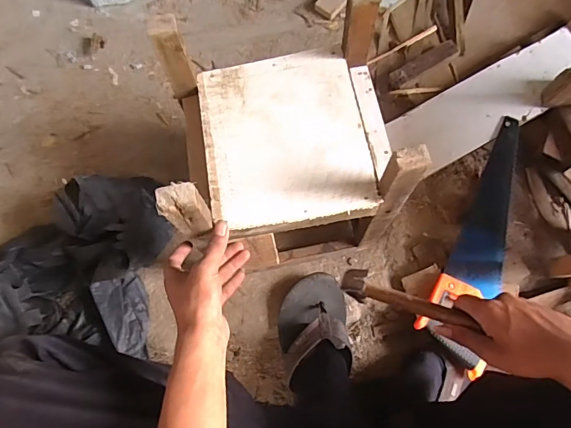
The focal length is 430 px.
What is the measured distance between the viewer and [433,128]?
772 millimetres

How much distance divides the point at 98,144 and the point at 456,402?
2.400ft

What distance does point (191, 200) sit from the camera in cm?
40.5

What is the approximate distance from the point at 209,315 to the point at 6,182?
57.7 cm

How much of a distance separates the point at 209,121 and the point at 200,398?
32.0cm

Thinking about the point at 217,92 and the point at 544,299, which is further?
the point at 544,299

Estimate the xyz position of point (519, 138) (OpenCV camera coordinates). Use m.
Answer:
(0.410, -0.130, 0.773)

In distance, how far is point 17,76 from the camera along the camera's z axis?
2.771 feet

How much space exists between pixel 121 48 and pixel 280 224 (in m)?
0.591

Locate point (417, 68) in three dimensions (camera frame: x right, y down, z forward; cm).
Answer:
(24.5, -26.7, 82.4)

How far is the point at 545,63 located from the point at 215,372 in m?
0.781

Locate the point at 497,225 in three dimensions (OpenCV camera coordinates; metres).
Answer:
(0.370, 0.023, 0.758)

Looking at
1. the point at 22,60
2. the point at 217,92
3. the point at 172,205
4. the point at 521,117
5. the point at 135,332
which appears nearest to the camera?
the point at 172,205

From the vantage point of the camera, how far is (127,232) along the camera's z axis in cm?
59.9

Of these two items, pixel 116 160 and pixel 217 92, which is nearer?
pixel 217 92

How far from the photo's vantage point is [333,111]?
53.1 centimetres

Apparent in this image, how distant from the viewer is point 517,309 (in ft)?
1.359

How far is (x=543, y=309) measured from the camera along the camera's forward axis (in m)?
0.414

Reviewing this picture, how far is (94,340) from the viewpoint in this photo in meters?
0.669

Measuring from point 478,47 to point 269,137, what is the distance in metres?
0.565

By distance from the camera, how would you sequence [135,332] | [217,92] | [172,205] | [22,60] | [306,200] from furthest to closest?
[22,60] > [135,332] > [217,92] > [306,200] > [172,205]

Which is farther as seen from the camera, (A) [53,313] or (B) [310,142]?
(A) [53,313]

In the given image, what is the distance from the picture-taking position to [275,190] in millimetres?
496
